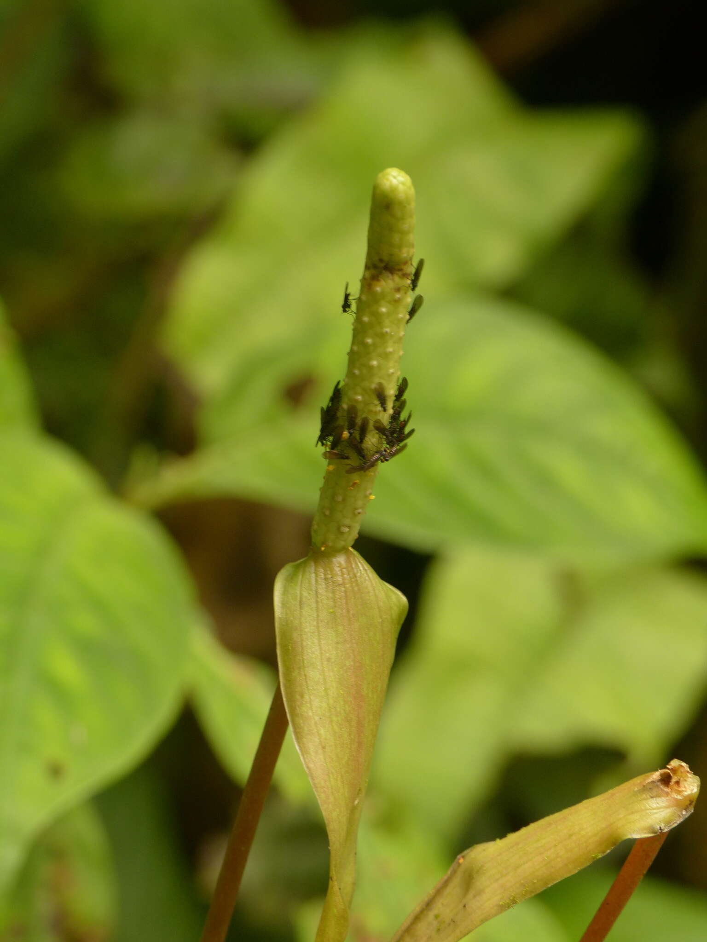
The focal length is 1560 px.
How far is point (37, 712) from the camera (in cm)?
23.2
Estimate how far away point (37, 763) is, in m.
0.221
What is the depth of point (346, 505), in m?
0.165
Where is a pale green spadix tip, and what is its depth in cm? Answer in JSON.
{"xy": [371, 354], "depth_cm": 15.8}
